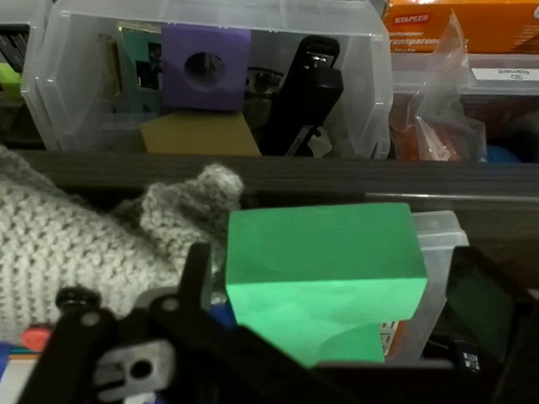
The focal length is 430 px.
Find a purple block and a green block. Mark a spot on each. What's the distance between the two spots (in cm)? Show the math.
Purple block: pixel (209, 98), depth ≈ 40.5 cm
Green block: pixel (325, 249), depth ≈ 16.5 cm
Gap across the image ≈ 13.8 cm
Depth gap = 40.5 - 16.5 = 24.0 cm
Total distance = √(gap across the image² + depth gap²) = √(13.8² + 24.0²) = 27.7 cm
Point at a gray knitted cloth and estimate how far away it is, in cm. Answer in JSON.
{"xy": [8, 249], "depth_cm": 16.6}
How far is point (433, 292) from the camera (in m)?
0.246
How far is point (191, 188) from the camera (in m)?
0.205
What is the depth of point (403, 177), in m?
0.221
